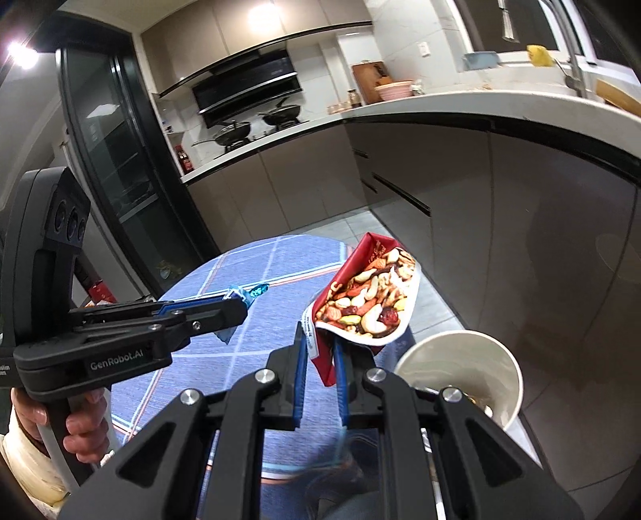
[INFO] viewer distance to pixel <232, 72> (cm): 149
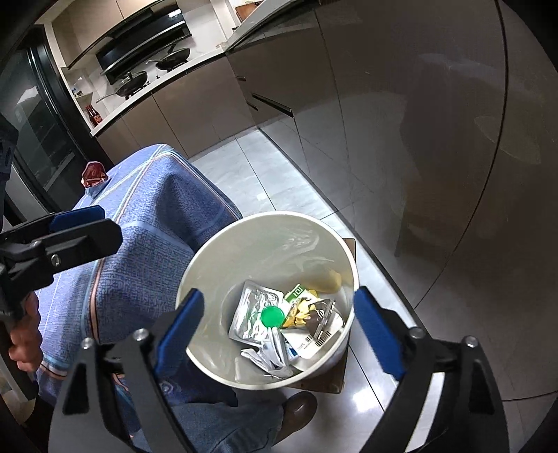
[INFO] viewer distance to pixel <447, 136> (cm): 18
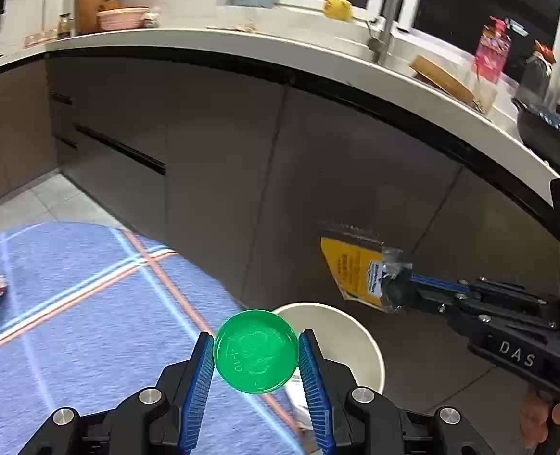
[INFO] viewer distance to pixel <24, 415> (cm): 14
